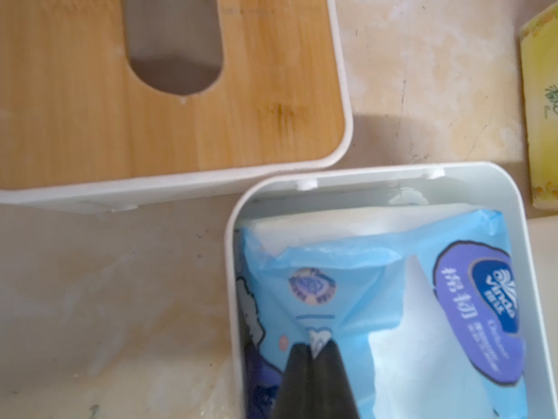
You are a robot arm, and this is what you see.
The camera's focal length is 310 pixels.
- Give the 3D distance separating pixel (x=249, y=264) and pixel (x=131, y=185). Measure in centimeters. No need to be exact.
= 4
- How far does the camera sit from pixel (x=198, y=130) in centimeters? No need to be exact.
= 10
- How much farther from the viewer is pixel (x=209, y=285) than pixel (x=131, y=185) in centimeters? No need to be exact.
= 6
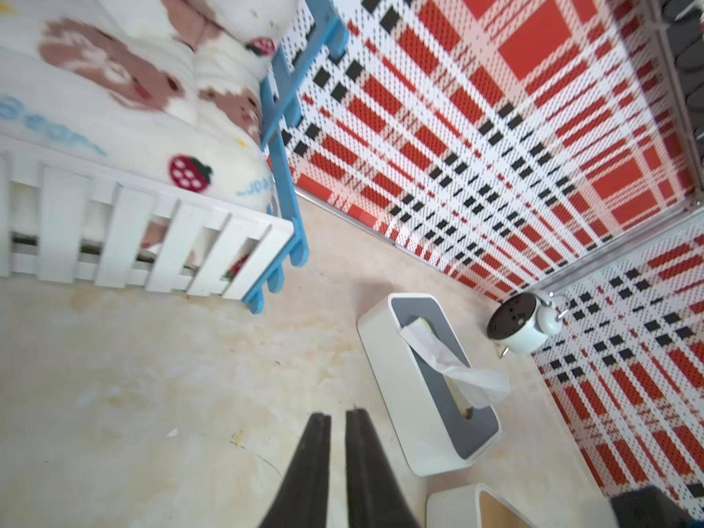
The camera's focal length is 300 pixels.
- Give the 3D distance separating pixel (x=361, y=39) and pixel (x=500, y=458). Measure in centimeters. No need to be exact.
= 57
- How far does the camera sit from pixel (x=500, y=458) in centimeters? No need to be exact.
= 45
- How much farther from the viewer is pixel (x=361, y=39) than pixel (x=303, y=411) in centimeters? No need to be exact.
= 10
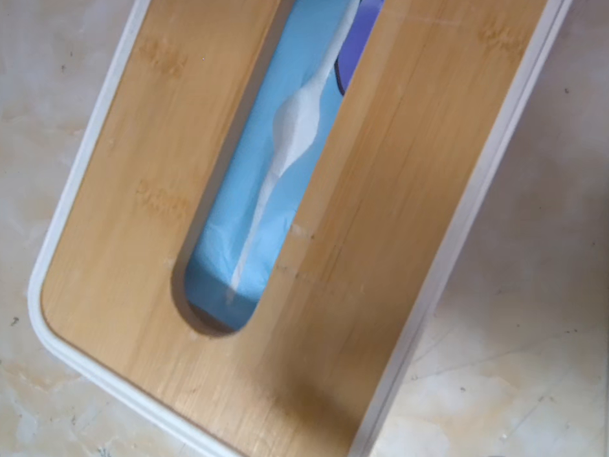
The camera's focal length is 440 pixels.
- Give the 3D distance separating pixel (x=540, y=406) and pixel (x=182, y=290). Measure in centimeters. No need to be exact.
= 14
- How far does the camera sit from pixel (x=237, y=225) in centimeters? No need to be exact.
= 14
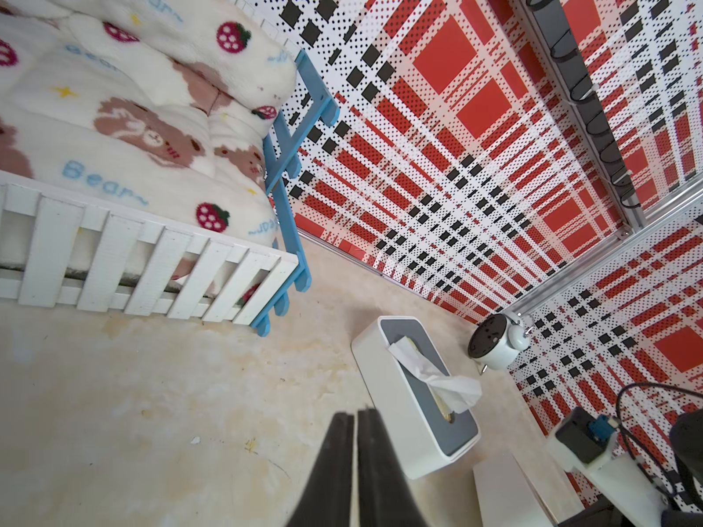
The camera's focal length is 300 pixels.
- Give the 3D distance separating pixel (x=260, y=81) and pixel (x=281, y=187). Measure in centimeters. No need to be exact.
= 12
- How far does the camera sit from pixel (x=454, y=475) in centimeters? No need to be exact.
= 41
